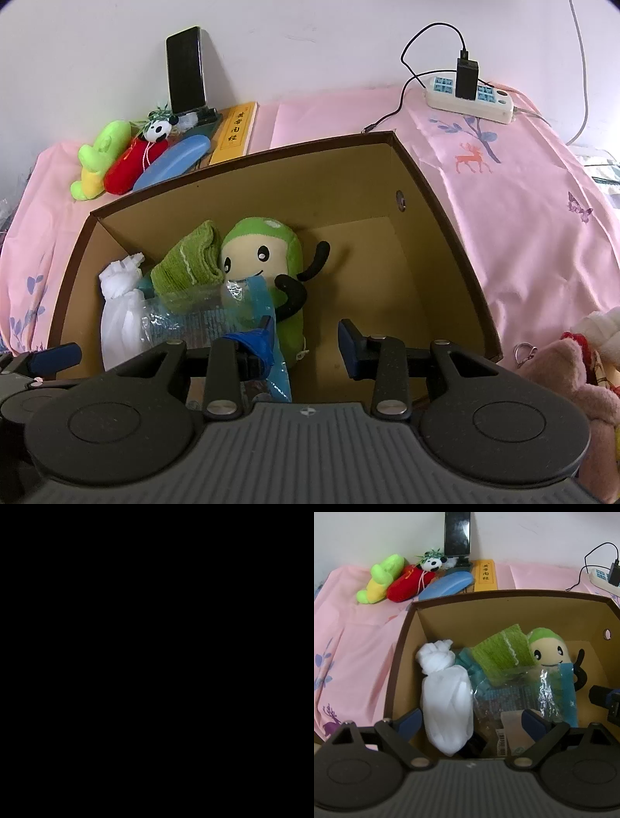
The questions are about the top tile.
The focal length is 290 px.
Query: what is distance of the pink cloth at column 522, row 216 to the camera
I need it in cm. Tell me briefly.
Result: Maybe 26.9cm.
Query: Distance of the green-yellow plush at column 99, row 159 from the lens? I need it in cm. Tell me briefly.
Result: 40.0cm, roughly.
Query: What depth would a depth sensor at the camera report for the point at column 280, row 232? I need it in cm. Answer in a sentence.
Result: The depth is 23.2cm.
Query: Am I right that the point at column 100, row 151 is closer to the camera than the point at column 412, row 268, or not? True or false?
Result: false
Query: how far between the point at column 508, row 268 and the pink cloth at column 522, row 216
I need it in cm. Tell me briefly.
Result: Around 8.3cm.
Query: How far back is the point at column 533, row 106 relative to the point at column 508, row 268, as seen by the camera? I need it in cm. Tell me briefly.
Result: About 16.0cm further away.
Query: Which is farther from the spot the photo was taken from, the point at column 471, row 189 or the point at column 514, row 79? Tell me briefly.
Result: Probably the point at column 514, row 79.
